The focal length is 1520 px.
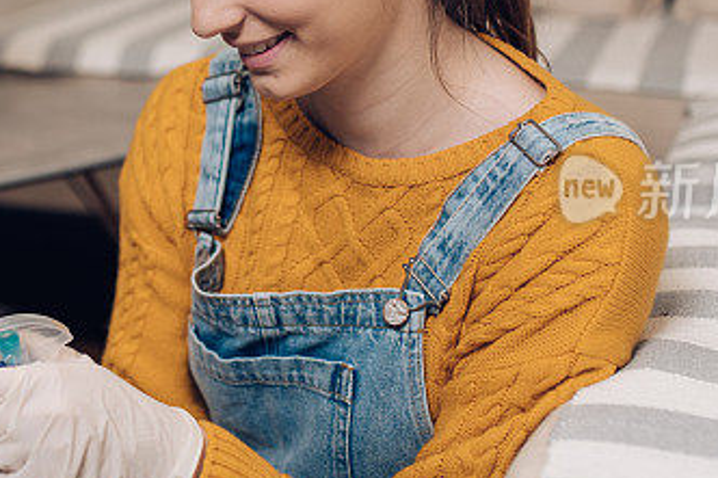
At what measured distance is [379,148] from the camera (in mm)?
1028

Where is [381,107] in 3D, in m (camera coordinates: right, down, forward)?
(0.01, -0.09, 1.01)

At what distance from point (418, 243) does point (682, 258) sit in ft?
0.83

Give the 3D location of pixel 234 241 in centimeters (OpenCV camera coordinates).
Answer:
(-9, 0, 105)

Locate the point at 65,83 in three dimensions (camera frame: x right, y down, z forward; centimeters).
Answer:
(-40, -21, 206)

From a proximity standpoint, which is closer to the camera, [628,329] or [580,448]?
[580,448]

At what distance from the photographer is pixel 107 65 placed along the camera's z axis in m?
2.06

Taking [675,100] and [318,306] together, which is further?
[675,100]

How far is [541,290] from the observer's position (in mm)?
908

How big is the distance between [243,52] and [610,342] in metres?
0.28

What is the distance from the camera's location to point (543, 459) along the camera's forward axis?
80cm

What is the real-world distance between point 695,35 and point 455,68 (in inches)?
50.7

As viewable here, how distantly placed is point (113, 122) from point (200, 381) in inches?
31.7

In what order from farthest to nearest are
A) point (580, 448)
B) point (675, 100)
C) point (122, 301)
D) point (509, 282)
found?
point (675, 100)
point (122, 301)
point (509, 282)
point (580, 448)

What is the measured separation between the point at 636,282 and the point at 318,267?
21cm

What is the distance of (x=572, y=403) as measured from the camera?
2.79 feet

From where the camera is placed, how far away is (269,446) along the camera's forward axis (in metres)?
1.06

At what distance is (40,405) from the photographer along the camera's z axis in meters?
0.80

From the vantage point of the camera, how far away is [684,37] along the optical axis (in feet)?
7.26

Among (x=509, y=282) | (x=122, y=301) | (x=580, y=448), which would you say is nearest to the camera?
(x=580, y=448)

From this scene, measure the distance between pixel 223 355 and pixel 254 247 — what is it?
0.25 feet

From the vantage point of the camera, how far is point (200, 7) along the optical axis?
91 centimetres

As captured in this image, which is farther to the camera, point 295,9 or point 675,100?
point 675,100
